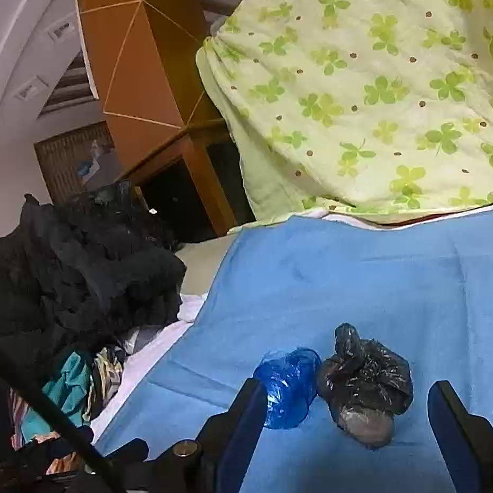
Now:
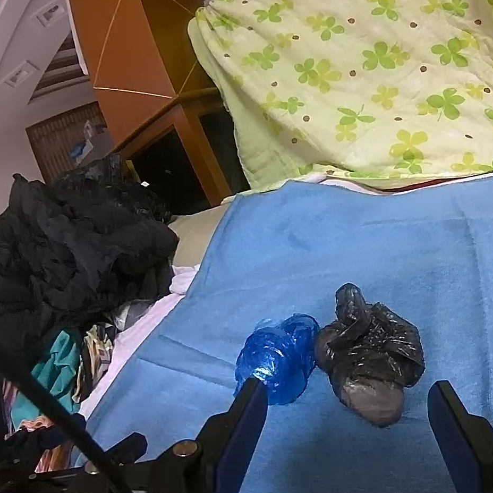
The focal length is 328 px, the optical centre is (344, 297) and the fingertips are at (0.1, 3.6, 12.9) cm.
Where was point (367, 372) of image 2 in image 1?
[362, 402]
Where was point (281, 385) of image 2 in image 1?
[285, 411]
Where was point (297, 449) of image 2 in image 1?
[299, 468]
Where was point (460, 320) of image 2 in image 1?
[448, 354]
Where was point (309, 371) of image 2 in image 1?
[311, 400]
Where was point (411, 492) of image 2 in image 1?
out of view
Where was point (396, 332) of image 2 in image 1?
[388, 366]
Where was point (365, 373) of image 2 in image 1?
[359, 402]
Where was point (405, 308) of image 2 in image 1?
[398, 343]
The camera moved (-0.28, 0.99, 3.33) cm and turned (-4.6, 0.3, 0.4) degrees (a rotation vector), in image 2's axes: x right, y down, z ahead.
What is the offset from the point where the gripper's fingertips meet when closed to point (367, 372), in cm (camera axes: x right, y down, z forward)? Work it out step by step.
Match in image 1: (362, 402)
Lens distortion: small
Without the rotation = (362, 402) rotated by (4.6, -0.3, -0.4) degrees = (361, 373)
Disparity in x = 361 - 367 = -6 px, too small to triangulate
Depth by eye: about 21.1 cm
Right of the camera: about 1.5 cm
Down from the camera: about 5.0 cm
From the fingertips = (right, down, depth) - fingertips = (1.5, 5.0, 21.1) - (0.1, 3.6, 12.9) = (1.4, 1.4, 8.2) cm
Is that point where the fingertips would close? no
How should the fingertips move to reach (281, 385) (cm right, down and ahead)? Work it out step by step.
Match in image 1: (285, 411)
Lens distortion: small
Without the rotation = (285, 411) rotated by (4.6, -0.3, -0.4) degrees = (285, 383)
Disparity in x = 285 - 281 = 4 px, too small to triangulate
Depth by eye: about 26.5 cm
Right of the camera: about -5.3 cm
Down from the camera: about 7.4 cm
From the fingertips = (right, down, depth) - fingertips = (-5.3, 7.4, 26.5) - (0.1, 3.6, 12.9) = (-5.4, 3.8, 13.6) cm
Is that point where the fingertips would close? no
